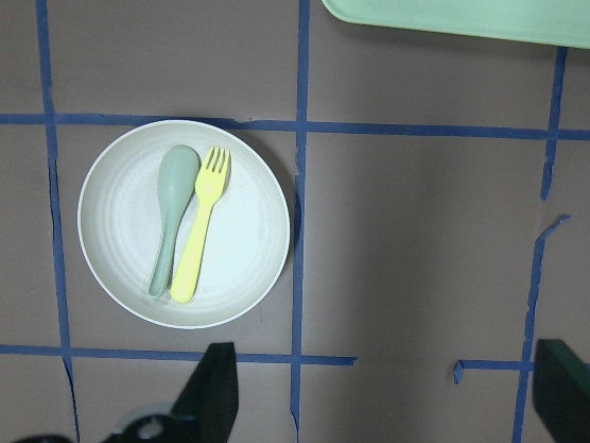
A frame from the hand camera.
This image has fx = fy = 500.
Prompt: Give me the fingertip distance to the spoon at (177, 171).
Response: about 36.0 centimetres

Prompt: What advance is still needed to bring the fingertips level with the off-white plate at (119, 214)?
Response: about 32.0 centimetres

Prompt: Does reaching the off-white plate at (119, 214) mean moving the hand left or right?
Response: left

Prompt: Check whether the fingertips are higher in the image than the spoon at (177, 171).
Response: no

